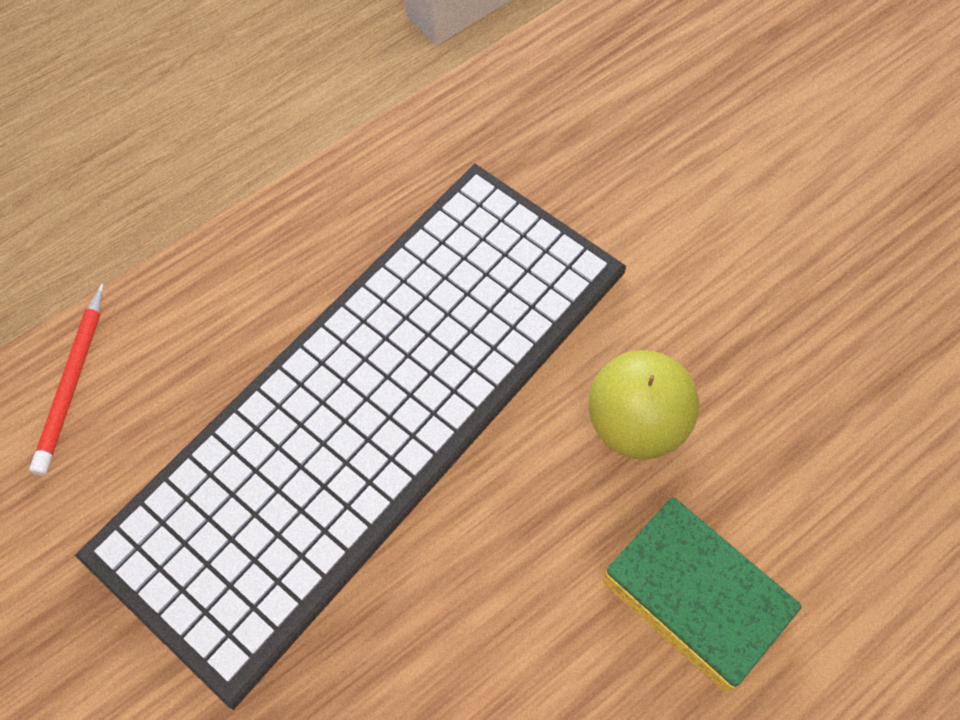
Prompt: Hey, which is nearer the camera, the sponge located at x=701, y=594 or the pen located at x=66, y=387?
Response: The sponge

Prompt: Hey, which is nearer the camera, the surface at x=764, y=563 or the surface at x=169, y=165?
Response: The surface at x=764, y=563

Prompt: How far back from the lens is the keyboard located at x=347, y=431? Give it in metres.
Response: 0.590m

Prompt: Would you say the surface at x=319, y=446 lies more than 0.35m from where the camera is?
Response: Yes

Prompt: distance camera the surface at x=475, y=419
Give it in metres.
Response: 0.595m

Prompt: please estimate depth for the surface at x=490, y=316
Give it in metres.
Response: 0.622m

